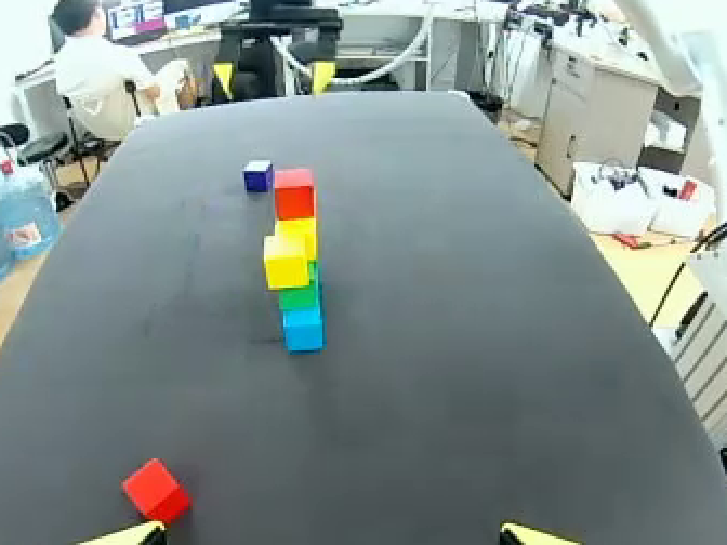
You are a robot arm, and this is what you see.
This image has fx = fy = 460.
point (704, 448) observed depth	294mm
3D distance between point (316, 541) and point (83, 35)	2242mm
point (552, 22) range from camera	1983mm
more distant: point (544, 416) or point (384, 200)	Point (384, 200)
